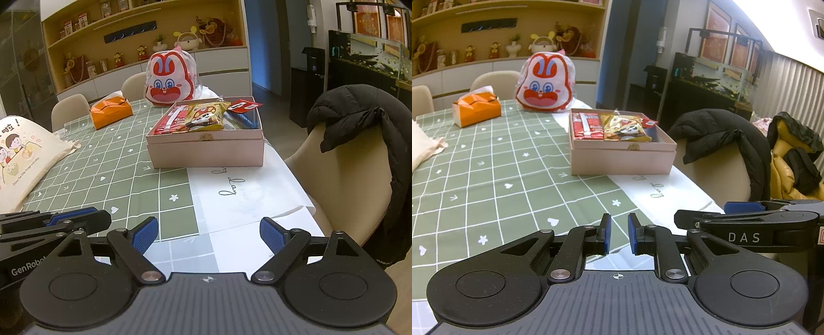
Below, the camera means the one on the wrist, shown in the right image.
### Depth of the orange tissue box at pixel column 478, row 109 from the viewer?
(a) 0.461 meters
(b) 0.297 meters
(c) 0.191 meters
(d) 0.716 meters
a

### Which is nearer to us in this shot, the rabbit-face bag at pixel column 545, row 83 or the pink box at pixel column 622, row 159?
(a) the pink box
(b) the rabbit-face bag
a

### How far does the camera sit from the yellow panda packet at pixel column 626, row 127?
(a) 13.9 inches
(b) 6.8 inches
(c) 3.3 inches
a

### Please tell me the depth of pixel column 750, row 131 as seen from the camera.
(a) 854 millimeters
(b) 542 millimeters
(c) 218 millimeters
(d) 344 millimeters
b

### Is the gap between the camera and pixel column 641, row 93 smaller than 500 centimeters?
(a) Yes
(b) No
a

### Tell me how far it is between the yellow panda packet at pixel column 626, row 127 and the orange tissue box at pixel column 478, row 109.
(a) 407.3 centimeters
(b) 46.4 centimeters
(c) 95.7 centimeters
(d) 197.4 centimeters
b

